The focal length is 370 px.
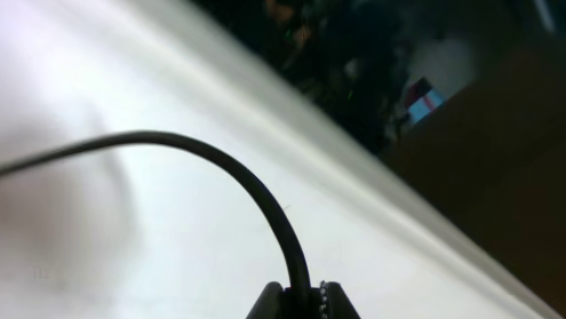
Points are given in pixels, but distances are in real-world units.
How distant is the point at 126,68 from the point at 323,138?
0.446ft

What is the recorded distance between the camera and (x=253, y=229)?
30.1 centimetres

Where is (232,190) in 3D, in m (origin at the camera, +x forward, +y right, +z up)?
(0.271, -0.036, -0.022)

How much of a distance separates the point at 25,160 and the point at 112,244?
0.282ft

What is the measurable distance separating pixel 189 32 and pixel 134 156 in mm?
83

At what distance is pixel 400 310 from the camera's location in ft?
1.44

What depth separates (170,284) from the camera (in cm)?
32.6

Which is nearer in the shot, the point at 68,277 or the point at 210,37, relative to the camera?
the point at 210,37

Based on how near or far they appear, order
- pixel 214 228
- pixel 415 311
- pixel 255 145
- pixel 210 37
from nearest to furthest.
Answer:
pixel 210 37
pixel 255 145
pixel 214 228
pixel 415 311

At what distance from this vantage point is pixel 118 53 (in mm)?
201

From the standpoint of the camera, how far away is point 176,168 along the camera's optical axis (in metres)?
0.25

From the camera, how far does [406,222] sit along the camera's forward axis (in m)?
0.34

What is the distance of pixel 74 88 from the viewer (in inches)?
8.16

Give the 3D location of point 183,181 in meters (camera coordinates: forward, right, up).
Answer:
(0.257, -0.067, -0.015)

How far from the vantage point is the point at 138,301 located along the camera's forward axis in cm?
33.6

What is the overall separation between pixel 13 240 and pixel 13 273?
38mm

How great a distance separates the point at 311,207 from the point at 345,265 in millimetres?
96

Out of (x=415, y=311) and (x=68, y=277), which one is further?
(x=415, y=311)

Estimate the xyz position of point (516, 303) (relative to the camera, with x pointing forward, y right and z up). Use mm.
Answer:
(511, 339, -210)

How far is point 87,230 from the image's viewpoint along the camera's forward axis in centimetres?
27.2

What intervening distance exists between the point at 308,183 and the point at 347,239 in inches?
3.24

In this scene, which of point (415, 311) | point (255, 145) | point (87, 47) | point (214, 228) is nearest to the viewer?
point (87, 47)

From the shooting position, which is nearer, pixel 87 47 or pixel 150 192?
pixel 87 47
